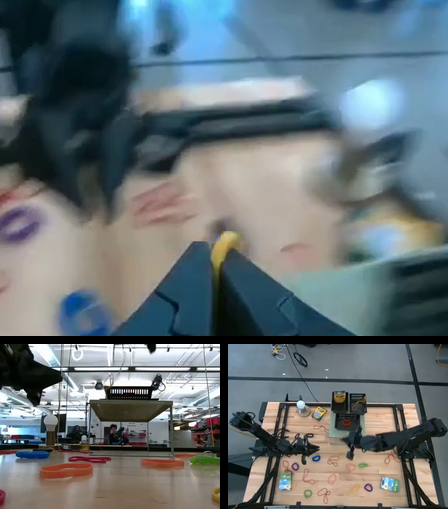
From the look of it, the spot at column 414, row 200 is 54.7 centimeters from the camera.
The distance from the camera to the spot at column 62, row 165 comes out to 24.9 centimeters.
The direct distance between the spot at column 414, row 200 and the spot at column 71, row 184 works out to 45.2 centimeters.
